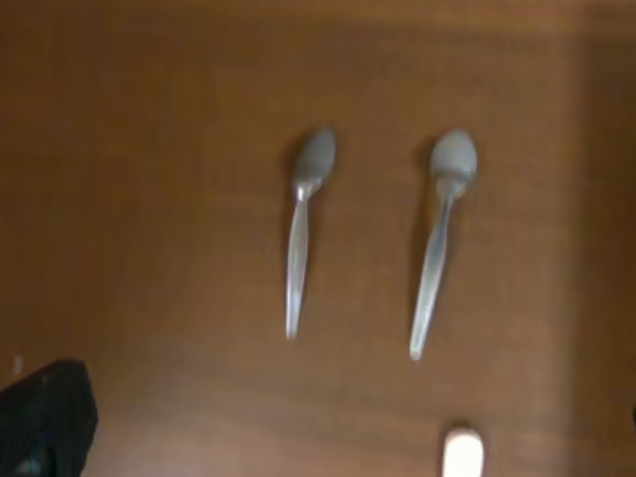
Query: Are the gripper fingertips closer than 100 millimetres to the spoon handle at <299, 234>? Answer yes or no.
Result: No
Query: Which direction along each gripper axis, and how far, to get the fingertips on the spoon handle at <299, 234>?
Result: Left 43 millimetres, then down 114 millimetres, then forward 239 millimetres
